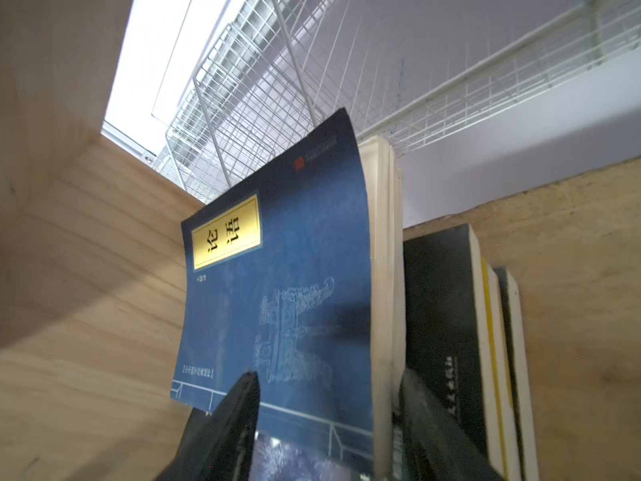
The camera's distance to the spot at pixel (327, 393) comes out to 0.104 meters.
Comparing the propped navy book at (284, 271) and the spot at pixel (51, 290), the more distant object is the spot at pixel (51, 290).
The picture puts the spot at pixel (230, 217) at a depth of 0.183 meters.
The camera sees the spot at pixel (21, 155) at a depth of 0.138 meters.
